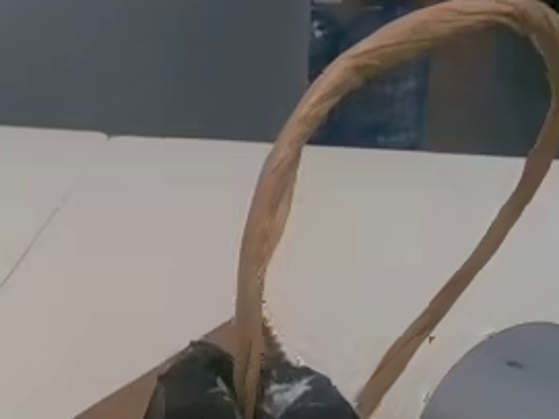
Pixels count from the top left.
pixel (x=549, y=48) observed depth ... 4.5 inches
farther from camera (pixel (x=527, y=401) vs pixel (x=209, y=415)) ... pixel (x=527, y=401)
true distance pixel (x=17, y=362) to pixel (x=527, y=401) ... 12.2 inches
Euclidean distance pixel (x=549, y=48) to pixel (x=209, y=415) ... 2.7 inches
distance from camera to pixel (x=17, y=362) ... 16.4 inches
